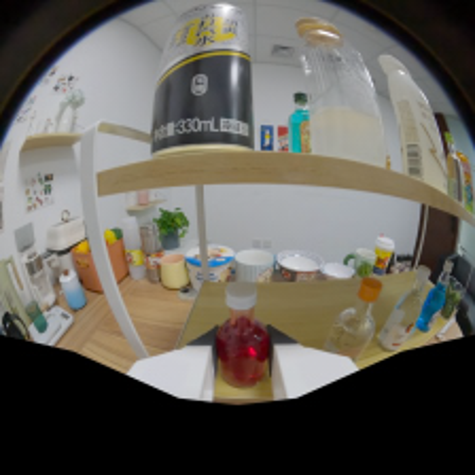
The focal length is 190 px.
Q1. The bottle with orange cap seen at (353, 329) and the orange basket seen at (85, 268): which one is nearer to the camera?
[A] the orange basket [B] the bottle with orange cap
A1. B

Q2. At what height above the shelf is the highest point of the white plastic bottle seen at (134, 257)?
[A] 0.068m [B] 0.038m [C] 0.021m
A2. B

